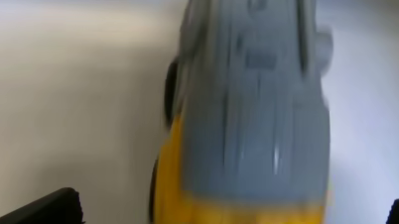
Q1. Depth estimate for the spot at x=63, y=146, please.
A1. about 5.8 in

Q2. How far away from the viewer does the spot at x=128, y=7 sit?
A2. about 7.2 in

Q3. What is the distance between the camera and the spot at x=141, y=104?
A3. about 6.2 in

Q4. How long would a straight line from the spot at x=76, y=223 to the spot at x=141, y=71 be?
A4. about 3.3 in

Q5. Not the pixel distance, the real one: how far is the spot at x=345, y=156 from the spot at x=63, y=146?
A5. about 5.1 in

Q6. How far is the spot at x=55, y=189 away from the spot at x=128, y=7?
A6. about 4.1 in

